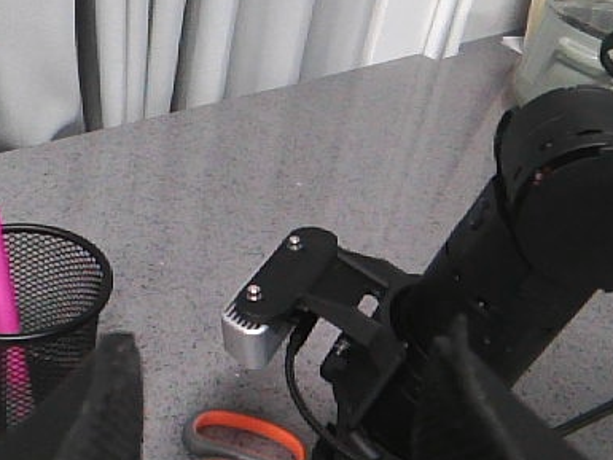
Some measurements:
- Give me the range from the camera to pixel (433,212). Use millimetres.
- Approx. 705 millimetres.
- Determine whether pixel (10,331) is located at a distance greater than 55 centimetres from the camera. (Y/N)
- N.
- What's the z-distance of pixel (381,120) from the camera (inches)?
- Approx. 33.3 inches.
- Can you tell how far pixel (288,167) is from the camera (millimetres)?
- Approx. 718 millimetres.
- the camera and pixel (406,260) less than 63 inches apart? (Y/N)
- Y.
